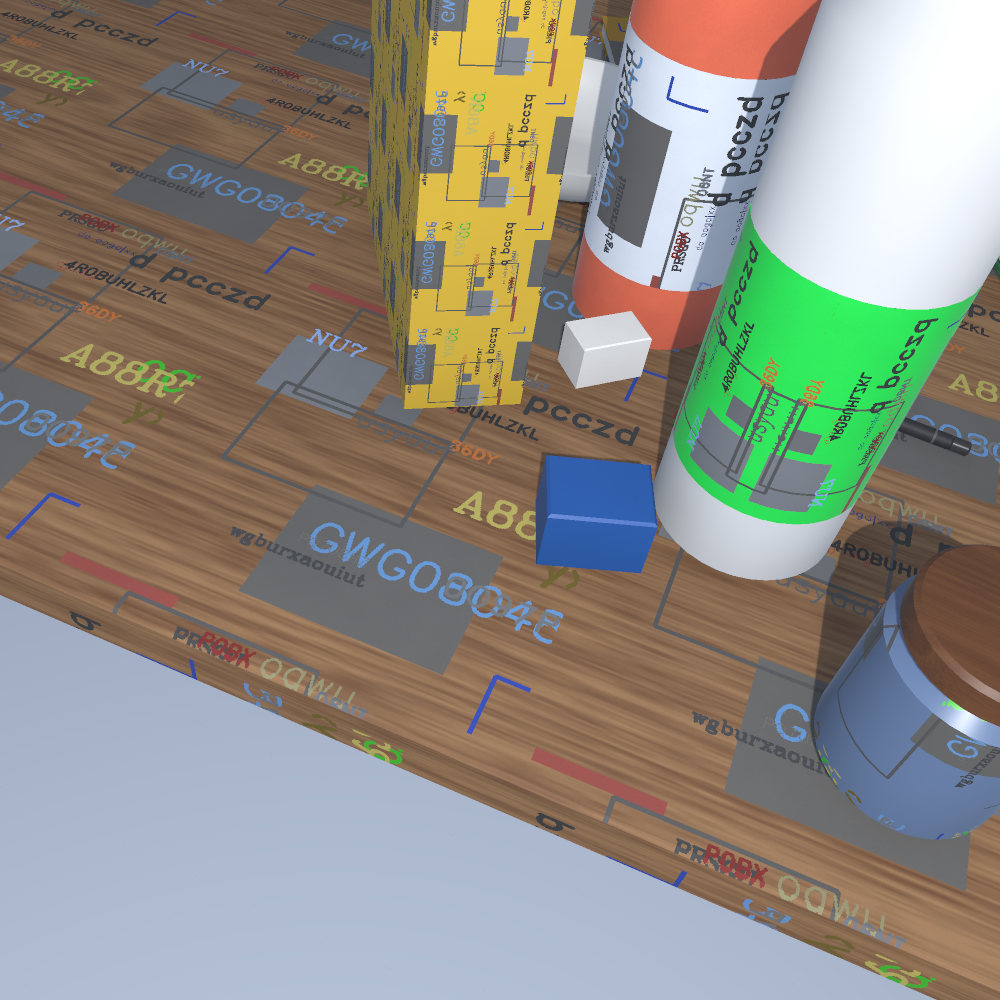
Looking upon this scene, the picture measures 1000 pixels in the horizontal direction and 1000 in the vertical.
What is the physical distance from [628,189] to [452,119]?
0.450 feet

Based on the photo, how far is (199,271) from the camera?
55.9cm

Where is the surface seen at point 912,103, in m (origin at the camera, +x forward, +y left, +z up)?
(0.299, -0.121, 0.116)

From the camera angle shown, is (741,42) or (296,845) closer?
(741,42)

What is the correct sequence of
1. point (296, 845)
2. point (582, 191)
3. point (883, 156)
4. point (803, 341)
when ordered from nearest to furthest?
point (883, 156), point (803, 341), point (582, 191), point (296, 845)

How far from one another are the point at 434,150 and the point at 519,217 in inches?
1.95

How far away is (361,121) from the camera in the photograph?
0.682 metres

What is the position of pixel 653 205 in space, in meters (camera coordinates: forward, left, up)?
(0.500, -0.075, 0.144)

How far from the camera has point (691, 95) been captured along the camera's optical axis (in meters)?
0.455

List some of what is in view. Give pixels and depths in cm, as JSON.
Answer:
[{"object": "block", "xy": [603, 349], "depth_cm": 51.7}]

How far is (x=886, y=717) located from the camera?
35.6 cm

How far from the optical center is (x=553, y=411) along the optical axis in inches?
20.46

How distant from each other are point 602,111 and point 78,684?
0.942 m

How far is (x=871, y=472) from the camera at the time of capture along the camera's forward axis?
43.0 centimetres

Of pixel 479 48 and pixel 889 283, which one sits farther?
pixel 479 48

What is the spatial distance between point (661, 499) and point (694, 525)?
2.6cm

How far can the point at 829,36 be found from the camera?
0.313m

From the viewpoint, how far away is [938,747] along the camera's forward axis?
1.124 feet
